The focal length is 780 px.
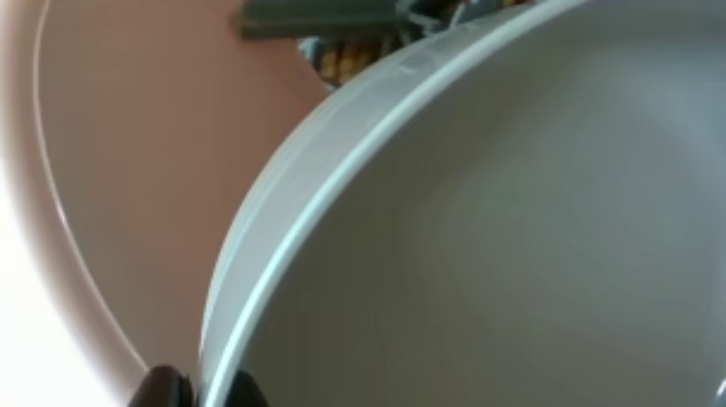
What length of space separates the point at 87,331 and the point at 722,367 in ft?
0.37

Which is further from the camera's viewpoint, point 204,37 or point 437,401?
point 204,37

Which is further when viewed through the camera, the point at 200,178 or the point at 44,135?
the point at 200,178

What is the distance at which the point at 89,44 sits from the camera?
0.17 m

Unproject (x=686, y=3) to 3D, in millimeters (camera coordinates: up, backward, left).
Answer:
(27, -113, -43)

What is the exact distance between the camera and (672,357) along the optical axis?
15.6cm

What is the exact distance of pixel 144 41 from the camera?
0.19 metres

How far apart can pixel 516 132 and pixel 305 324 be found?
46 mm

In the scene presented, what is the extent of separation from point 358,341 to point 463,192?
1.19 inches

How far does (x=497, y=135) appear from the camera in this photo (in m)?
0.13

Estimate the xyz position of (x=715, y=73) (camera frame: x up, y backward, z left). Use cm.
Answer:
(2.1, -13.2, -5.3)

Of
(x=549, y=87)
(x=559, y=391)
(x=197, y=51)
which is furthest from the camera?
(x=197, y=51)

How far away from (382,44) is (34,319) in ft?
0.63

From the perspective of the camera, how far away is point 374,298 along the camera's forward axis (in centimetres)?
13.5

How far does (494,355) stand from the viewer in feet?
0.49

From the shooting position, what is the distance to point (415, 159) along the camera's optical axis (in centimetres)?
12.6

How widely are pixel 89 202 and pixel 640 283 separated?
0.339 feet

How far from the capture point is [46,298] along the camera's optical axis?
0.14 metres

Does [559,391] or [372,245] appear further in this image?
[559,391]

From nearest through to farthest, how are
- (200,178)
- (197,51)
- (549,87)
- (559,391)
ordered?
(549,87), (559,391), (200,178), (197,51)

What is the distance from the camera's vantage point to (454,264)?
0.14 metres

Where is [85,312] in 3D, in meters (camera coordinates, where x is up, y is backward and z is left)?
(-0.020, -0.139, 0.051)

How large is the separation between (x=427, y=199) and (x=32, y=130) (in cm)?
7.8
